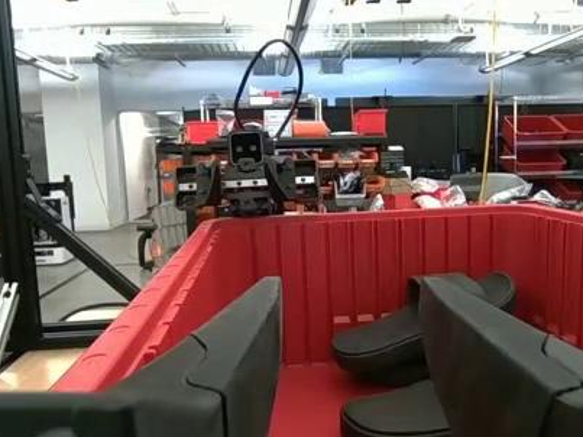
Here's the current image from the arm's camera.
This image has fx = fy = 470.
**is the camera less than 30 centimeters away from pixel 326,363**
No.

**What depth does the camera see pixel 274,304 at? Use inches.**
That's 3.5 inches.

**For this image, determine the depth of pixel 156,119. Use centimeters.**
Looks like 597.3 centimeters.

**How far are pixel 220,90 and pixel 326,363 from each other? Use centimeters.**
approx 568.8 centimeters

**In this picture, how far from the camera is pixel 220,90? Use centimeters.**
About 592.8 centimeters from the camera.

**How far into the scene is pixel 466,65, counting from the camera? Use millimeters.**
5558 millimeters, roughly.

